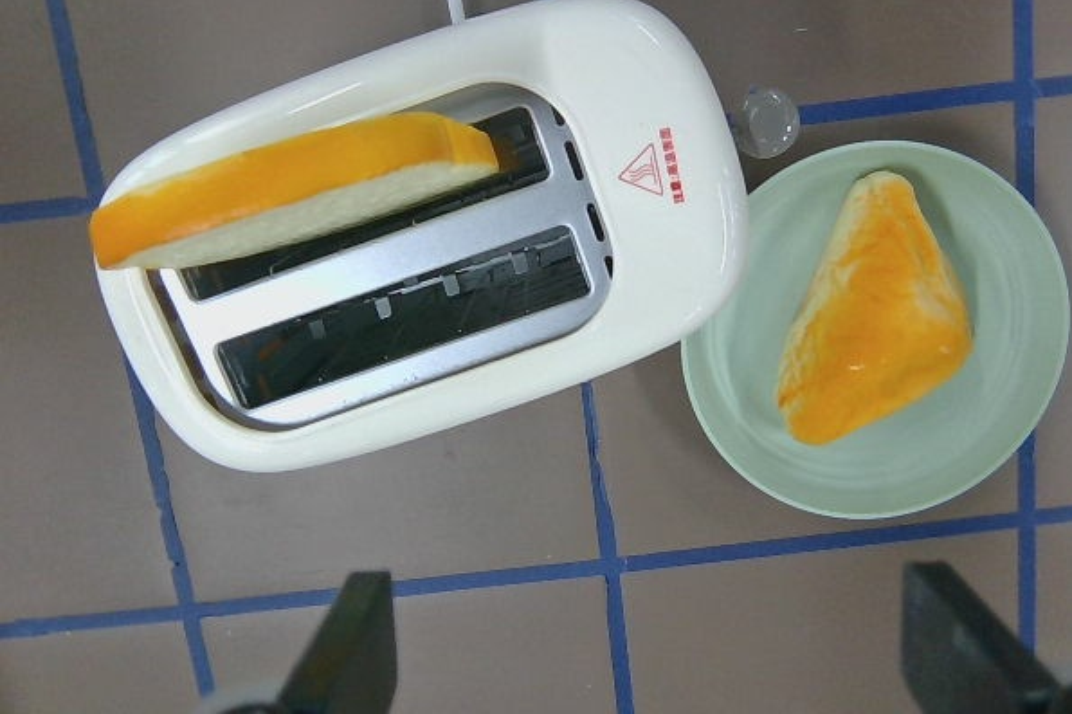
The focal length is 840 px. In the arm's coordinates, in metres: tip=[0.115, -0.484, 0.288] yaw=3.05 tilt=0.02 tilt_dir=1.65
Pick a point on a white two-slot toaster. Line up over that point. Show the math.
White two-slot toaster: pixel (390, 330)
Spot straight below the gripper: (602, 317)
Error right in the picture ≈ -0.081 m
Error up in the picture ≈ 0.022 m
Picture right, in the arm's axes = (cos(yaw), sin(yaw)) = (cos(3.05), sin(3.05)) = (-0.996, 0.091)
Picture up, in the arm's axes = (-sin(yaw), cos(yaw)) = (-0.091, -0.996)
Move = error right × picture right + error up × picture up = -0.081 × (-0.996, 0.091) + 0.022 × (-0.091, -0.996) = (0.079, -0.029) m
Target = tip + move = (0.115, -0.484) + (0.079, -0.029) = (0.194, -0.513) m
Distance to move = √(0.079² + (-0.029)²) = 0.084 m
Lined up before the move (within 0.02 m)? 0.084 ≥ 0.02, so no
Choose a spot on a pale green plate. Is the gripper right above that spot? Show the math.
Pale green plate: pixel (930, 451)
Spot straight below the gripper: (602, 317)
Error right in the picture ≈ 0.177 m
Error up in the picture ≈ -0.076 m
Picture right, in the arm's axes = (cos(yaw), sin(yaw)) = (cos(3.05), sin(3.05)) = (-0.996, 0.091)
Picture up, in the arm's axes = (-sin(yaw), cos(yaw)) = (-0.091, -0.996)
Move = error right × picture right + error up × picture up = 0.177 × (-0.996, 0.091) + (-0.076) × (-0.091, -0.996) = (-0.169, 0.092) m
Target = tip + move = (0.115, -0.484) + (-0.169, 0.092) = (-0.054, -0.392) m
Distance to move = √((-0.169)² + 0.092²) = 0.192 m
Lined up (within 0.02 m)? 0.192 ≥ 0.02, so no
